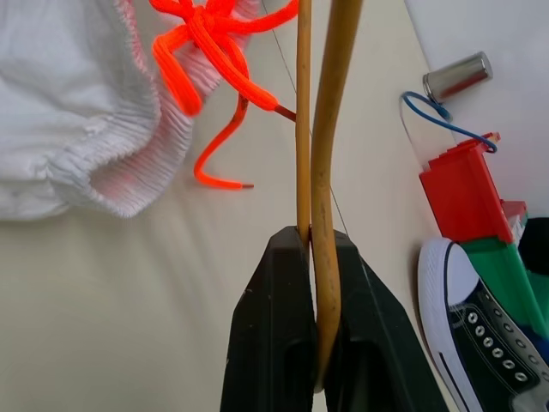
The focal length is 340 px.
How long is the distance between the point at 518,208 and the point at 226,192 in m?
0.45

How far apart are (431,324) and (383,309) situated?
1.044ft

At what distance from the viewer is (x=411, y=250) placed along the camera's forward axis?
0.38m

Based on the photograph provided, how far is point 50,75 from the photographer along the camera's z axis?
11.9 cm

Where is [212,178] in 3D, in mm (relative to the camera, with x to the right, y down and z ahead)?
(-34, -16, 193)

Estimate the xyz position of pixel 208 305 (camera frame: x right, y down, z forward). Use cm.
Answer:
(-3.4, 5.2, 17.9)

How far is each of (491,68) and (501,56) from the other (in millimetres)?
19

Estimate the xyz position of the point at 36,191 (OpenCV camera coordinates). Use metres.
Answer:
(-0.086, -0.005, 0.122)

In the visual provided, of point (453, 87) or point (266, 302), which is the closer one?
point (266, 302)

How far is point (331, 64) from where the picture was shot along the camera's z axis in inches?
2.14

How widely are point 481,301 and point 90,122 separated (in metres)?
0.38

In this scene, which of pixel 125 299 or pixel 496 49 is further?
pixel 496 49

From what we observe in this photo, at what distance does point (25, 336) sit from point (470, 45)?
64.7cm

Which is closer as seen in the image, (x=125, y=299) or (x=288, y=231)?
(x=288, y=231)

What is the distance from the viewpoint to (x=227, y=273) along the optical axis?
0.622 feet

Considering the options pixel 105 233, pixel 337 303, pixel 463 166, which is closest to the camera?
pixel 337 303

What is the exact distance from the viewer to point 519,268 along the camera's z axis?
15.42 inches

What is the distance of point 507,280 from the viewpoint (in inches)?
15.94

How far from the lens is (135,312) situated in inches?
6.04

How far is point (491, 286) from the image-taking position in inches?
16.57

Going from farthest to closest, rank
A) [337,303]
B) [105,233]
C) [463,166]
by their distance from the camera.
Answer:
1. [463,166]
2. [105,233]
3. [337,303]

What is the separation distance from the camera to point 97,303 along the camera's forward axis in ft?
0.47

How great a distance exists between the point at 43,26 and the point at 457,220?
44.6 centimetres
